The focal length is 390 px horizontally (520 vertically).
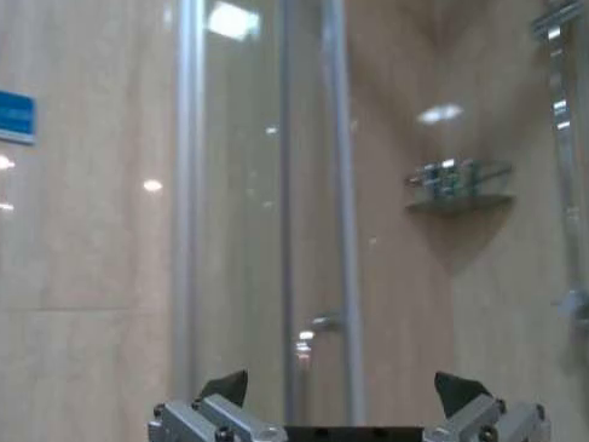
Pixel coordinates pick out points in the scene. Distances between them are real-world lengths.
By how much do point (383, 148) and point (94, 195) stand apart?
68.2 centimetres

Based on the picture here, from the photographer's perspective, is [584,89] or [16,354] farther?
[584,89]

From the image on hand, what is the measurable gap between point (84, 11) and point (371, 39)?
65.7 centimetres

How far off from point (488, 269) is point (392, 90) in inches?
17.48

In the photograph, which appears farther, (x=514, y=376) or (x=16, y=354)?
(x=514, y=376)

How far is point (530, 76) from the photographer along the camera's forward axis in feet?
3.10

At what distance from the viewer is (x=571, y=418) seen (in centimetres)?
80.6

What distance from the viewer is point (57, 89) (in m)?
0.73

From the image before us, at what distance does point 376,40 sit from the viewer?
3.451 ft

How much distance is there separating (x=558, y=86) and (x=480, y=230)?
0.31 meters

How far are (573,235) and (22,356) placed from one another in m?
1.09

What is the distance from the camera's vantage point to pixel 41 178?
2.293ft

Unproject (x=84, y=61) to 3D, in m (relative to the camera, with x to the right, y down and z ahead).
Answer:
(-0.386, -0.219, 0.762)

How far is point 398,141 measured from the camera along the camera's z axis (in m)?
1.07

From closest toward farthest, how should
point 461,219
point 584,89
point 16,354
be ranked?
1. point 16,354
2. point 584,89
3. point 461,219

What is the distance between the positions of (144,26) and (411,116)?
0.69m

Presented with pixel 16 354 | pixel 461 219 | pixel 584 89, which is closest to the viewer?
pixel 16 354

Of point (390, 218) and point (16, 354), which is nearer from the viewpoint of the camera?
point (16, 354)

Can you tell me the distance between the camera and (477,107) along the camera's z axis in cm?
107.0

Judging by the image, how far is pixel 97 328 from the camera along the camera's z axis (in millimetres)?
691

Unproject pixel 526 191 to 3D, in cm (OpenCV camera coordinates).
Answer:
(58.1, -5.5, 94.2)

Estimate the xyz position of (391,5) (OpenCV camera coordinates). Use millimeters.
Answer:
(267, -442, 1085)

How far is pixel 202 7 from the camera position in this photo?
85.0cm
